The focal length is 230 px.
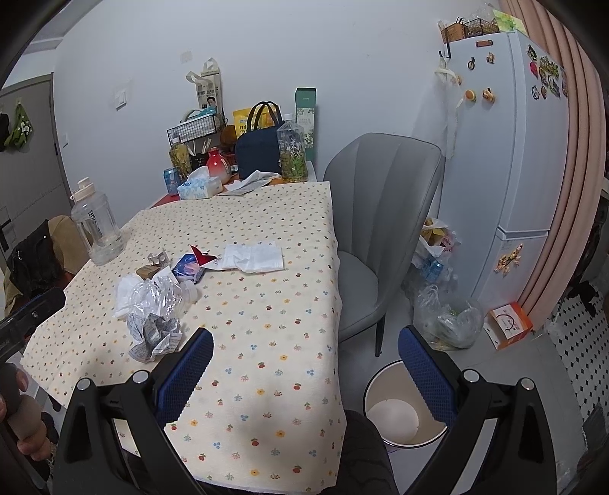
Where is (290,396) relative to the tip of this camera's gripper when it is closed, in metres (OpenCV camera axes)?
(-0.015, 0.096, 0.072)

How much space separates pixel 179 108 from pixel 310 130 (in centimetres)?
70.2

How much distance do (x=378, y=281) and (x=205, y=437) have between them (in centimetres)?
67.0

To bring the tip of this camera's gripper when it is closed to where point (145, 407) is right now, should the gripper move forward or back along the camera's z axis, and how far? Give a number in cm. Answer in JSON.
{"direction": "back", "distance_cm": 8.1}

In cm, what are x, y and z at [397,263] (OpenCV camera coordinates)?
(24.4, 0.6, 58.7)

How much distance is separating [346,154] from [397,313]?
0.840 meters

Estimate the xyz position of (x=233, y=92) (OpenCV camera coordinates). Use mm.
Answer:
(-339, -804, 869)

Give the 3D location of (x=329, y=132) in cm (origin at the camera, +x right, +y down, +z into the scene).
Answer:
(11.8, -61.6, 99.9)

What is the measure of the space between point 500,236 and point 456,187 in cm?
36.9

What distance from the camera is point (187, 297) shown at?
0.309 m

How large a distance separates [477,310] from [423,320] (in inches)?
10.35

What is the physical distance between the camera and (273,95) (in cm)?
88.9

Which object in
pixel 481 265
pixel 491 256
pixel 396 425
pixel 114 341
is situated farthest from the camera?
pixel 481 265

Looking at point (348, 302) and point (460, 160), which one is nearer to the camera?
point (348, 302)

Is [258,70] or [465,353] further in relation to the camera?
[465,353]

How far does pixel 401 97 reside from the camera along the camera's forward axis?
0.864 m

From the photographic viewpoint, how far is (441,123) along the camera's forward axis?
89.0 cm

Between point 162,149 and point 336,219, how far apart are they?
1015 millimetres

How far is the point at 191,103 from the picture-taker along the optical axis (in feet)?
2.878

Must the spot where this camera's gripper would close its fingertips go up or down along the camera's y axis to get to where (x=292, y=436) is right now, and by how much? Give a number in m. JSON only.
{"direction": "down", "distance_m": 0.121}

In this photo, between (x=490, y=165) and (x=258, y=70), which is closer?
(x=490, y=165)

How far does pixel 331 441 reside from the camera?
6.90 inches

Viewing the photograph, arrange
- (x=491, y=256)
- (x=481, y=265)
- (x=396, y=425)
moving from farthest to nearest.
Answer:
(x=481, y=265) > (x=491, y=256) > (x=396, y=425)

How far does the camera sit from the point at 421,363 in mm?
82

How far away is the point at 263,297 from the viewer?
319 mm

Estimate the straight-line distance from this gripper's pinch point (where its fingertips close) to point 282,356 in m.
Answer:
0.134

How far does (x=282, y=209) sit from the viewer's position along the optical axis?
0.563 meters
